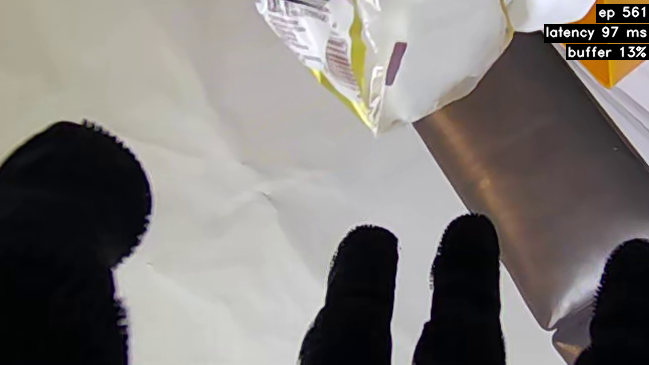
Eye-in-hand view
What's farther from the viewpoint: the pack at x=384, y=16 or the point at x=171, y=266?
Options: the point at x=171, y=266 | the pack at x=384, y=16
the point at x=171, y=266
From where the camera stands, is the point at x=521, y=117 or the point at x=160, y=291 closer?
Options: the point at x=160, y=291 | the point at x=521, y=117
the point at x=521, y=117
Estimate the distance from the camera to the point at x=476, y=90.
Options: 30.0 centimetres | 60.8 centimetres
60.8 centimetres
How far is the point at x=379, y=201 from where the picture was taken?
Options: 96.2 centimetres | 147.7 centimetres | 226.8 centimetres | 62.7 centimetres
62.7 centimetres
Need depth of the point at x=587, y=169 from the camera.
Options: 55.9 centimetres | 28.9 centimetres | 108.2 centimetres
55.9 centimetres
